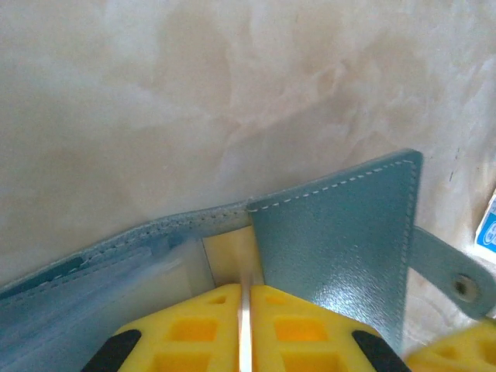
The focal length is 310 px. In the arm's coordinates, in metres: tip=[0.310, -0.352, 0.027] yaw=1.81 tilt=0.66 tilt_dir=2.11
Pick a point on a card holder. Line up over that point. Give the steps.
Card holder: pixel (333, 248)
Going straight down, the gripper lands at: (226, 283)
Gap right in the picture ≈ 0.034 m
Gap up in the picture ≈ 0.009 m
Picture right, in the arm's axes = (cos(yaw), sin(yaw)) = (cos(1.81), sin(1.81)) = (-0.237, 0.972)
Picture up, in the arm's axes = (-sin(yaw), cos(yaw)) = (-0.972, -0.237)
Move = gap right · picture right + gap up · picture up = 0.034 · (-0.237, 0.972) + 0.009 · (-0.972, -0.237) = (-0.017, 0.031) m
Target = tip + move = (0.310, -0.352) + (-0.017, 0.031) = (0.293, -0.321) m
Length of the move = √((-0.017)² + 0.031²) = 0.035 m
Lined up before moving (within 0.02 m)? 0.035 ≥ 0.02, so no
